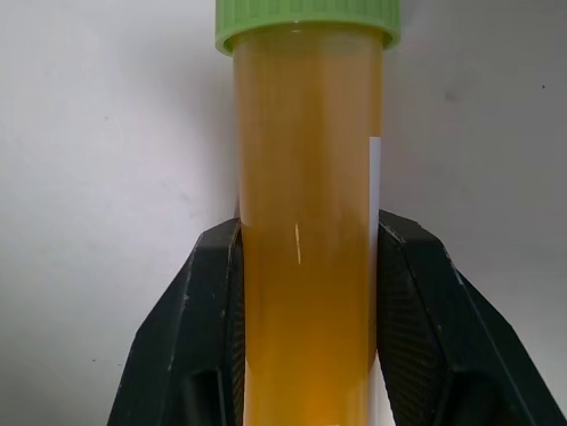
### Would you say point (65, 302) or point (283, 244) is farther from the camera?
point (65, 302)

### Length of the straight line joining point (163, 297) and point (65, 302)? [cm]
5.3 cm

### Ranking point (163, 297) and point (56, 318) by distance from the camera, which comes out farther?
point (56, 318)

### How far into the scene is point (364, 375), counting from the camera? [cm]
8.7 cm

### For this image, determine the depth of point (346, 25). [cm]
7.2 cm

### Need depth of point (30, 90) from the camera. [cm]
9.8 cm

